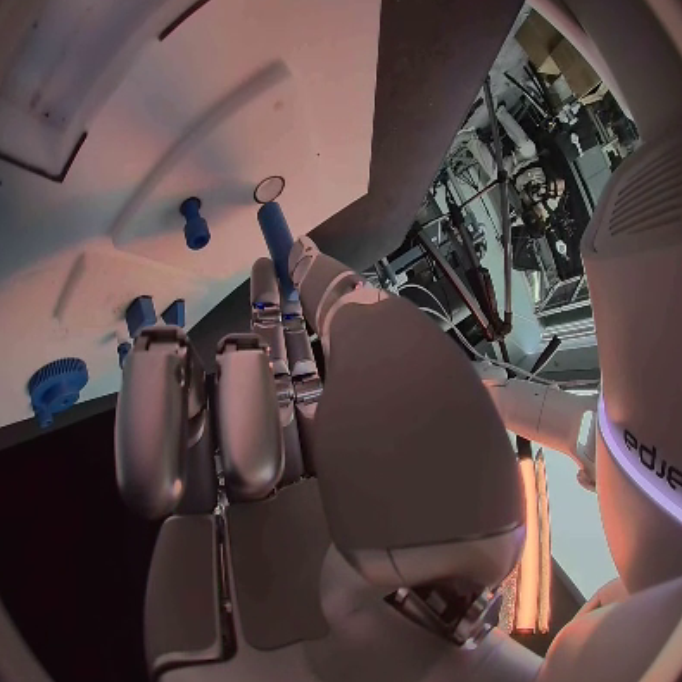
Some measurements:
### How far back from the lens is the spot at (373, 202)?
27.5 centimetres

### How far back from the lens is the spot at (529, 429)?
34.7 centimetres

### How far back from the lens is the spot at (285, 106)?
9.1 centimetres

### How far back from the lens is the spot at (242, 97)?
7.4 centimetres

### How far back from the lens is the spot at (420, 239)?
57.9 centimetres

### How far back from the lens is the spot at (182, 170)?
8.4 centimetres

